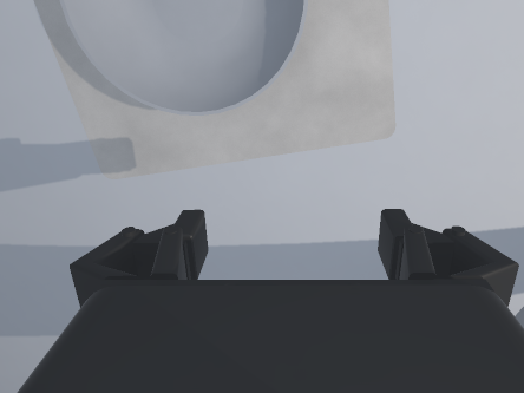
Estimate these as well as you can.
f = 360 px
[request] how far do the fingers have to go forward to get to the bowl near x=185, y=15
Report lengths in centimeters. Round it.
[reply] 19
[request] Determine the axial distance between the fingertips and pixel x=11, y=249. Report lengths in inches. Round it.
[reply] 8
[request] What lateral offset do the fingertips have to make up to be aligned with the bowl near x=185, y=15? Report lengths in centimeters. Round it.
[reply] left 9
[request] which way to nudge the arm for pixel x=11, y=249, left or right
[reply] left
